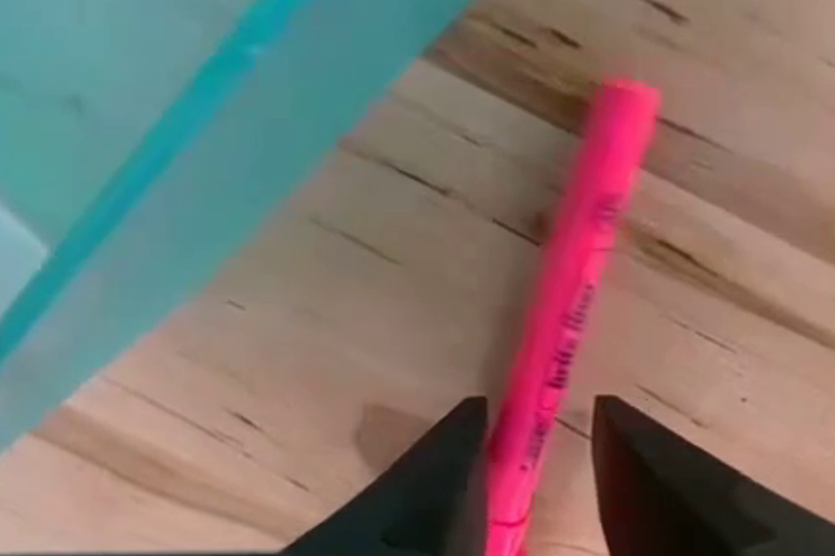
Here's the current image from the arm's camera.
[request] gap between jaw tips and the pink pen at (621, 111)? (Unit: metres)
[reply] approx 0.05 m
